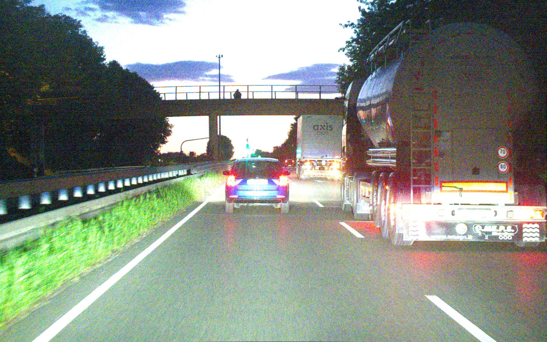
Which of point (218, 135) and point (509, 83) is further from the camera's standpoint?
point (218, 135)

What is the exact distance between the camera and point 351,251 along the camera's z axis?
15.1 meters

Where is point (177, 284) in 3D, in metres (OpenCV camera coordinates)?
(-1.09, 1.35, 11.29)

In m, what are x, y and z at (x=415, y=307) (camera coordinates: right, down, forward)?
(1.41, 1.36, 9.60)

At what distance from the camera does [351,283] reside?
451 inches

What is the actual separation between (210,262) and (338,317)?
4.65m

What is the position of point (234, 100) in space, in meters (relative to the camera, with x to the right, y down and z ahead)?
(-2.83, -5.03, 73.35)

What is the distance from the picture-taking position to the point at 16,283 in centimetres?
912

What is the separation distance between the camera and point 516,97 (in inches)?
602

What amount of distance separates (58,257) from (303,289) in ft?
8.93

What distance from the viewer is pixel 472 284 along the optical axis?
1143 cm

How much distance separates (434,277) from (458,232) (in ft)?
10.1

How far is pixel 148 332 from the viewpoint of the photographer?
26.9ft

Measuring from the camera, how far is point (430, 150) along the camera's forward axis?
16.8 meters

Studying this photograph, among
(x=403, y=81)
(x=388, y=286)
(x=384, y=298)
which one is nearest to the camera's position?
(x=384, y=298)

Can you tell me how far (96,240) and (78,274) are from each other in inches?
72.5

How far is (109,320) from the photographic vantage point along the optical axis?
8767mm

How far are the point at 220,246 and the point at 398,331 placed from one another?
780cm

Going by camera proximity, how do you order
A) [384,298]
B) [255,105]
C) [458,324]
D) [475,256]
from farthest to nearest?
[255,105] > [475,256] > [384,298] > [458,324]

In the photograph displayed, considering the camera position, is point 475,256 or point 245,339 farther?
point 475,256

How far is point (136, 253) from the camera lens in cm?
1467

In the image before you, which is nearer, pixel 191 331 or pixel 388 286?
pixel 191 331

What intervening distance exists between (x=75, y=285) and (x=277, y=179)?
13.3 metres
